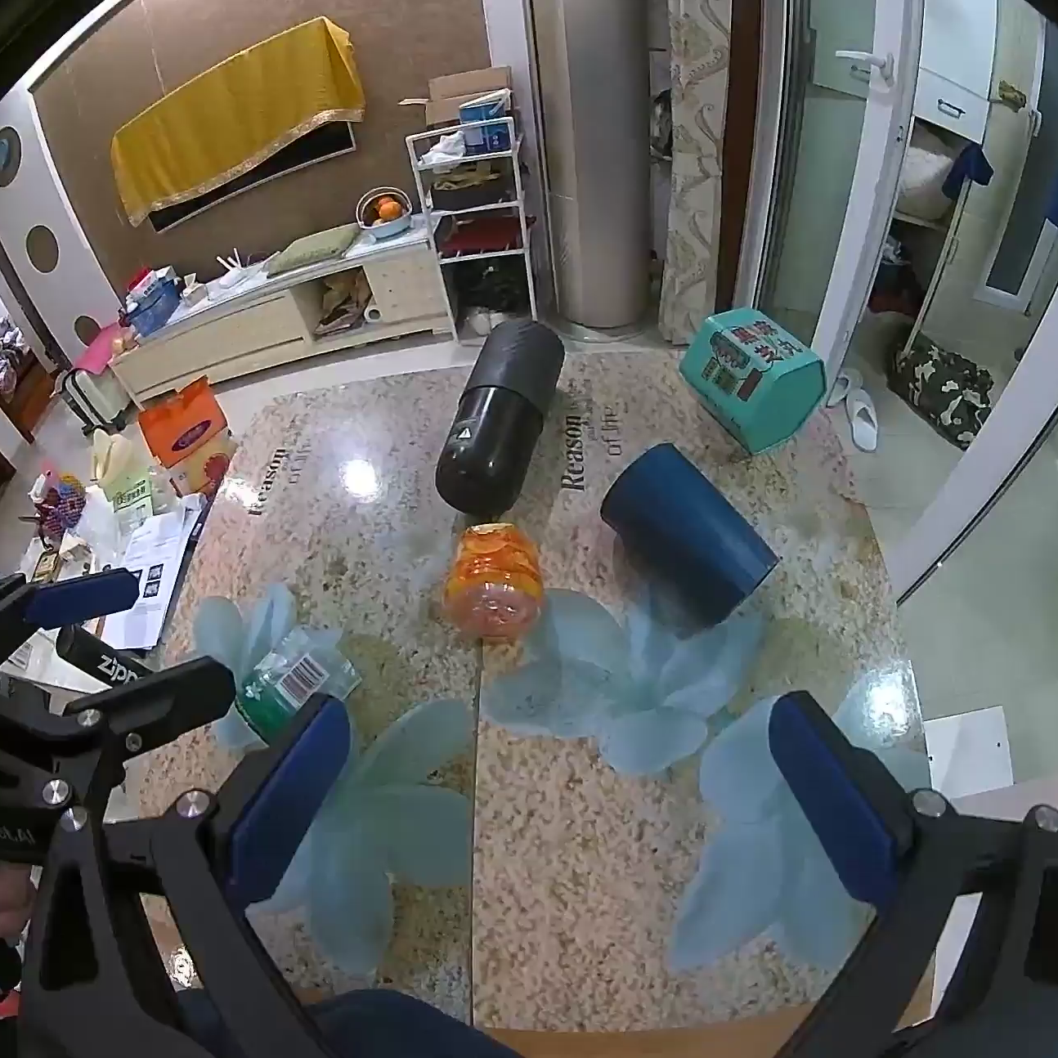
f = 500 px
<question>What would you say the width of the black cylindrical container at column 496, row 428 is? (Unit: inches)</question>
<answer>2.7 inches</answer>
<question>What's the depth of the blue cup at column 673, row 521 in this frame? (Unit: inches)</question>
<answer>12.5 inches</answer>
